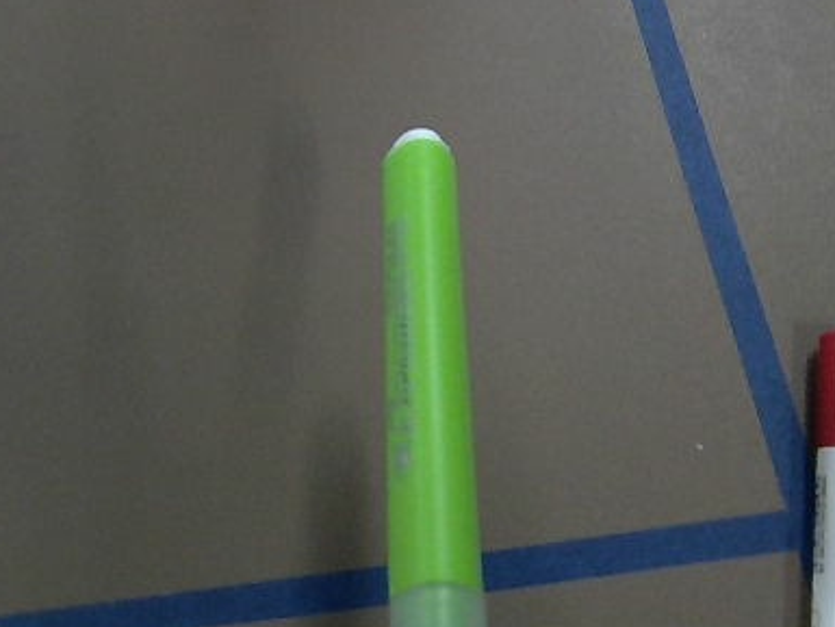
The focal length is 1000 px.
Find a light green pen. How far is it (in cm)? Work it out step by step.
Pixel: (434, 534)
Endpoints: (387, 428), (471, 422)
Span in pixels = √((471 - 387)² + (428 - 422)²) = 84 px
True span ≈ 1.4 cm
Distance = focal length × true span / span in pixels = 1000 × 1.4 / 84 = 16.7 cm
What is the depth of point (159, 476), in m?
0.287
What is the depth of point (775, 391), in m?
0.272
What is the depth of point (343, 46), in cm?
33.2
